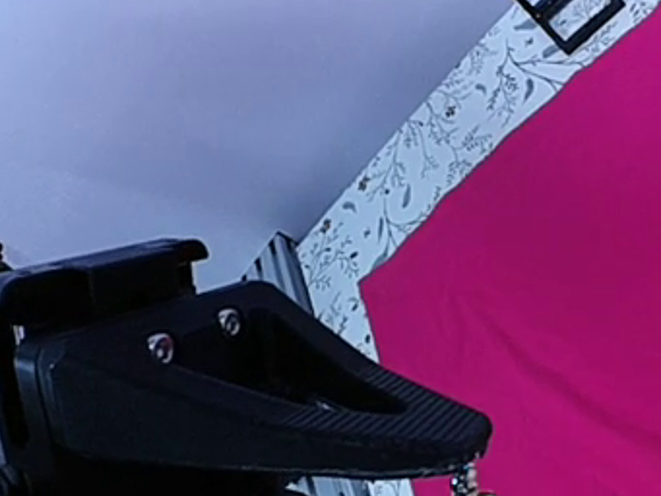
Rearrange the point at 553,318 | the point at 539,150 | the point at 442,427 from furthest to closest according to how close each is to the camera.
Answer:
the point at 539,150, the point at 553,318, the point at 442,427

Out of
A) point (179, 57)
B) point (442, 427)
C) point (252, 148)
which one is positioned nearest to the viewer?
point (442, 427)

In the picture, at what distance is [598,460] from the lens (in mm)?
345

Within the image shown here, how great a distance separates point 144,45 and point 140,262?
1.775ft

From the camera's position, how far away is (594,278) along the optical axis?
405 millimetres

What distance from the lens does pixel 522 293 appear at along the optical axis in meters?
0.449

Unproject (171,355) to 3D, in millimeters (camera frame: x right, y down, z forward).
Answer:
(-32, 21, 129)

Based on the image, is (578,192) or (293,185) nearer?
(578,192)

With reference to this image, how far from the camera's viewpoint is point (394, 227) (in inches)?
24.09

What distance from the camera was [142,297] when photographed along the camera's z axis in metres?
0.155

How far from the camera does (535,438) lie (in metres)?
0.386

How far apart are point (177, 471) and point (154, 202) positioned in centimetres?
62.3

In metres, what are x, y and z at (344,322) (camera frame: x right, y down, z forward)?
(0.012, 0.069, 0.609)

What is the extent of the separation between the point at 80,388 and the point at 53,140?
24.67 inches

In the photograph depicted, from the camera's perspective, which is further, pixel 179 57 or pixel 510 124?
pixel 179 57

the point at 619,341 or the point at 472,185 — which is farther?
the point at 472,185

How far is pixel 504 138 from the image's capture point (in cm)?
53.5

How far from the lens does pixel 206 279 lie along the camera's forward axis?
2.661ft

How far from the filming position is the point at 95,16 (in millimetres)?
604

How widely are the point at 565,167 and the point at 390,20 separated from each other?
29.0cm

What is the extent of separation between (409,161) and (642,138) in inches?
10.17

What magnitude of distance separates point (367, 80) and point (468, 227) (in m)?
0.249

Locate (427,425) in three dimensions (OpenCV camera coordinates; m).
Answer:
(0.016, 0.030, 0.109)
